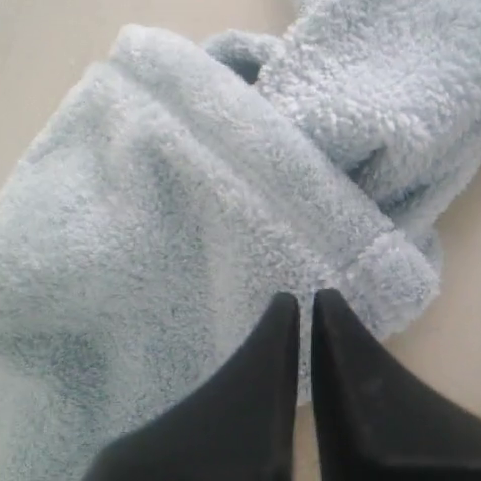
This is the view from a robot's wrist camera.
Ignoring sideways offset, the towel at (199, 180) is ahead of the fingertips along the approach axis by 2 in.
Measured in the wrist cam image, the towel at (199, 180)'s vertical distance from the end effector's aim line is 1 in up.
